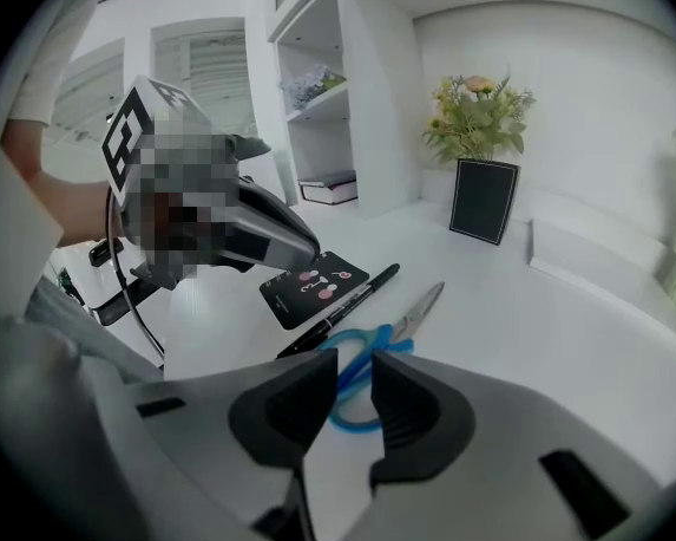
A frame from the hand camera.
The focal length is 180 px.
- Point to a small black card, then give the depth in millimeters. Answer in JSON.
- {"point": [313, 288], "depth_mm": 183}
- For the log: distance between the surface at <220, 197> and the surface at <269, 328>? I need it in millimeters. Roughly is fine. Answer in JSON.
- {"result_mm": 113}
- How far away from the viewer does the surface at <306, 148> sit? I need it in millimeters. Roughly is fine. Answer in JSON.
- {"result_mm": 457}
